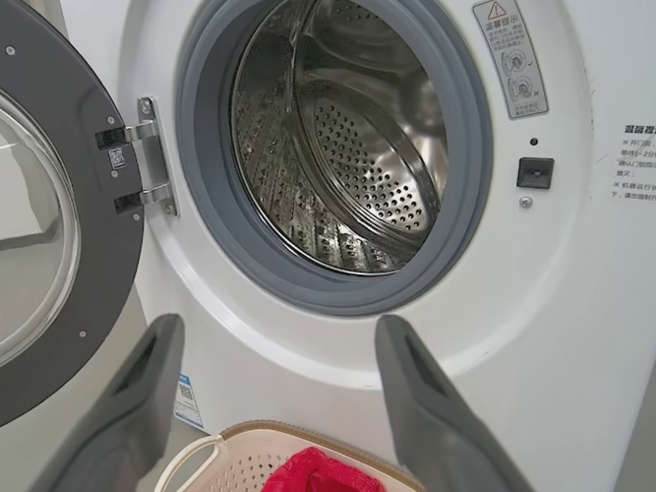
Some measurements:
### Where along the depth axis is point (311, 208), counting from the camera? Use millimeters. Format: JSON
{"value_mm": 880}

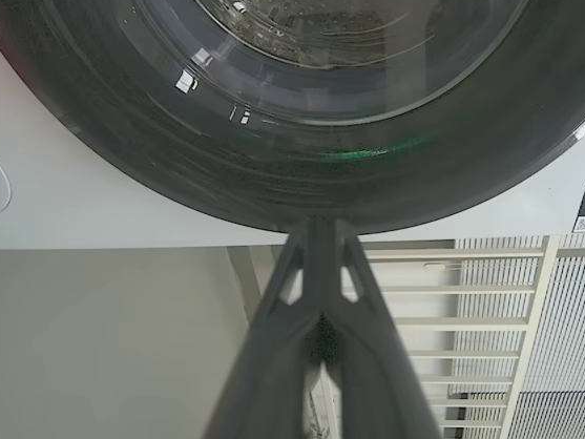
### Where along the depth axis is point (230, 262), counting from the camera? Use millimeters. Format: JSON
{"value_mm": 1849}

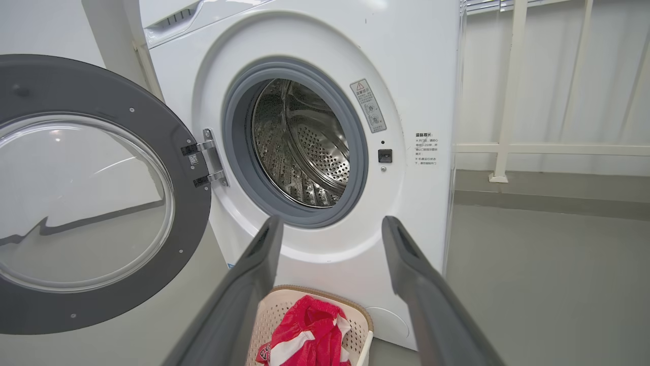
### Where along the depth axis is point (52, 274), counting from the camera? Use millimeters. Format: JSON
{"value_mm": 419}

